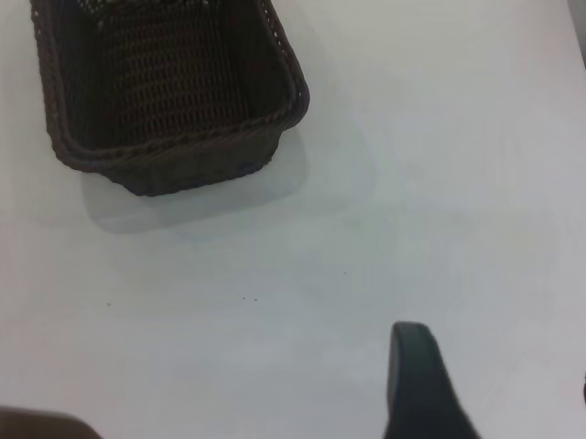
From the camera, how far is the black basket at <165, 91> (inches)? Looks like 21.6 inches.
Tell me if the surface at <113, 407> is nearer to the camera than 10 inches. no
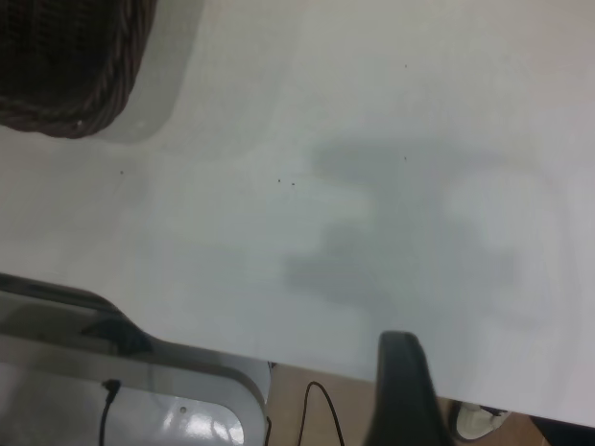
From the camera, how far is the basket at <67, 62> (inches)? Looks like 14.9 inches.
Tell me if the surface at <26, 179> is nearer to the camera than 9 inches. no
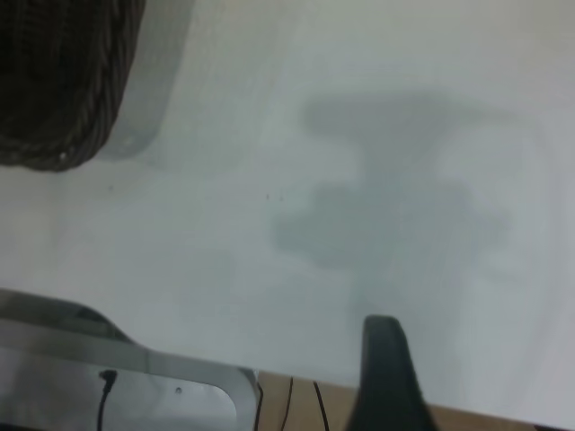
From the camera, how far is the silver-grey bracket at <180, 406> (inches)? Looks like 28.5 inches.
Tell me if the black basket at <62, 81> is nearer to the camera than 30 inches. yes
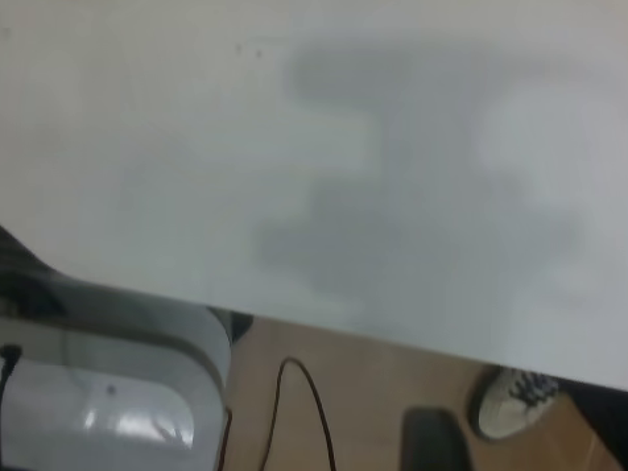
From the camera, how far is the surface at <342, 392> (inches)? Looks like 57.7 inches.
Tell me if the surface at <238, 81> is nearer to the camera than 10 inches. no
